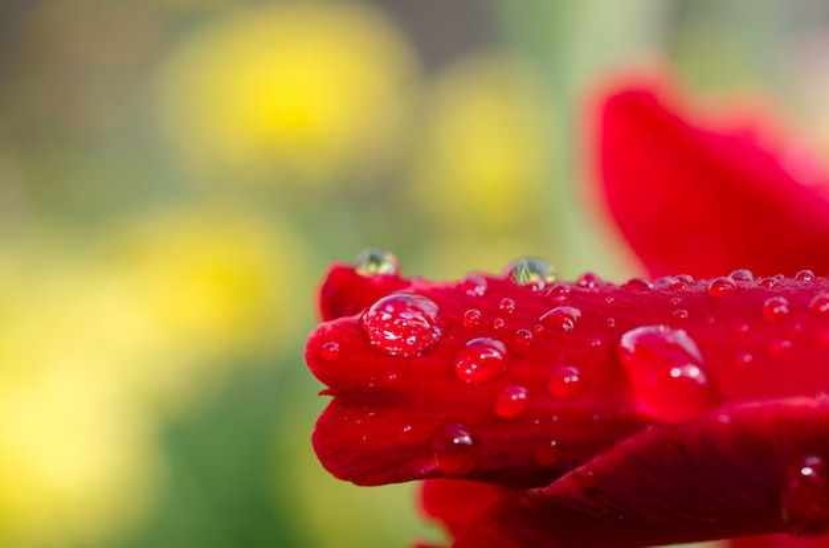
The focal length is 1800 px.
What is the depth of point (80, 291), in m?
0.326
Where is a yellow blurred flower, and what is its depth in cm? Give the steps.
Pixel: (486, 146)
Endpoints: (476, 230), (497, 53)
Apparent size = sqrt((497 - 476)**2 + (230 - 53)**2) = 178 px
True size ~ 4.0 cm
Distance from the camera = focal length * true size / apparent size = 1800 * 4.0 / 178 = 40.4 cm
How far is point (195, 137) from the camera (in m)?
0.395
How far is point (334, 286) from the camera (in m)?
0.156
